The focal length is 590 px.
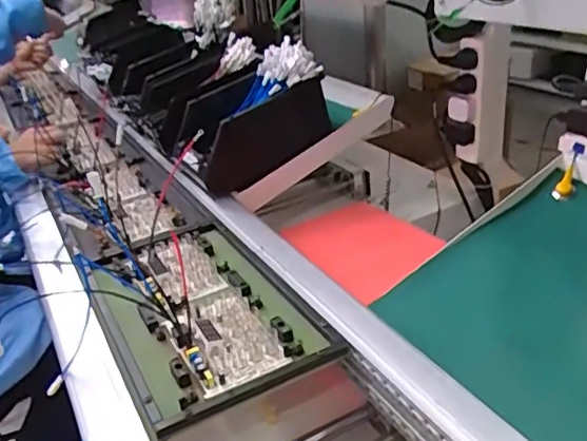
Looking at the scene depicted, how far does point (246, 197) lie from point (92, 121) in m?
0.519

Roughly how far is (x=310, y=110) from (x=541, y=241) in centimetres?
43.7

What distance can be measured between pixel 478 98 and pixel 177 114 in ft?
1.675

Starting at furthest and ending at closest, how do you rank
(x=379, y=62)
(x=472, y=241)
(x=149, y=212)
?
1. (x=379, y=62)
2. (x=149, y=212)
3. (x=472, y=241)

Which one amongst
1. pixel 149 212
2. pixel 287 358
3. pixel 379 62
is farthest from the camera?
pixel 379 62

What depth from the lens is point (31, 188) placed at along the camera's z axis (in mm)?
960

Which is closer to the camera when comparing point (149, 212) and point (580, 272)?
point (580, 272)

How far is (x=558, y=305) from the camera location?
0.610 meters

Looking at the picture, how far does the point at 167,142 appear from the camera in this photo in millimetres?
1053

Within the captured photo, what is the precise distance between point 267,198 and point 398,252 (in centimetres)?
22.7

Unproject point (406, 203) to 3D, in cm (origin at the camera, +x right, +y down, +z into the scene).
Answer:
(21.2, -3.3, 110.6)

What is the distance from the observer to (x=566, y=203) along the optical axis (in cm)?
68.3

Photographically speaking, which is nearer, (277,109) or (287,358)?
(287,358)

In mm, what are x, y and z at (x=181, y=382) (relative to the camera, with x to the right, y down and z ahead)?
(-105, 152, 551)

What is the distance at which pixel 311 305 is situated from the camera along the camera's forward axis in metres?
0.643

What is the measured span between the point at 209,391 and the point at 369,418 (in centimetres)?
17.4

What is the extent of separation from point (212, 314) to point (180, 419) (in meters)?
0.150

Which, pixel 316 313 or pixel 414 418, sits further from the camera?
pixel 316 313

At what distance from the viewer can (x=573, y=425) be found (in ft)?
1.906

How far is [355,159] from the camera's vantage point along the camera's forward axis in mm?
1069

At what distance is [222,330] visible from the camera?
60.5cm

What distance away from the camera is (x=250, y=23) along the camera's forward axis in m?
1.089

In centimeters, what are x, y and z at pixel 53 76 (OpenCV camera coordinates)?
(-64.5, -38.6, 157.9)
